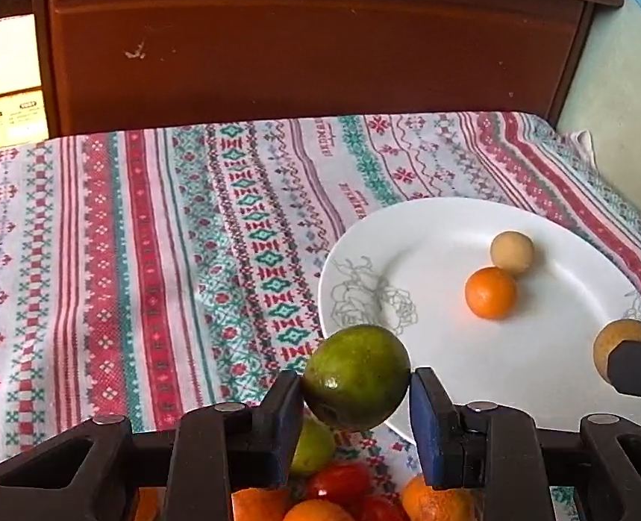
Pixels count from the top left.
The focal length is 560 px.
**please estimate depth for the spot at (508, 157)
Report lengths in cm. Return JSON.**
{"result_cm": 43.7}

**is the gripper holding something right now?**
Yes, it is.

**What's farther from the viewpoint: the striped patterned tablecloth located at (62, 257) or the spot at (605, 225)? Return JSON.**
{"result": "spot at (605, 225)"}

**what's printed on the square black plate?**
The plate is actually round and white, with a grey floral print.

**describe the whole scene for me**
A black gripper holds a green round fruit over a pile of red and orange produce. Behind it, a white plate with small round items sits on a cloth with red, green and white patterned stripes. A dark reddish-brown wooden panel stands at the back.

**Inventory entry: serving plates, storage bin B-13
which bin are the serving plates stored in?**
Bin B-13

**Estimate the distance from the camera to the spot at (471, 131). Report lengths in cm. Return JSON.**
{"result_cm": 44.9}

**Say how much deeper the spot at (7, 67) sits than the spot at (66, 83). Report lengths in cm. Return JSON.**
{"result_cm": 8.5}

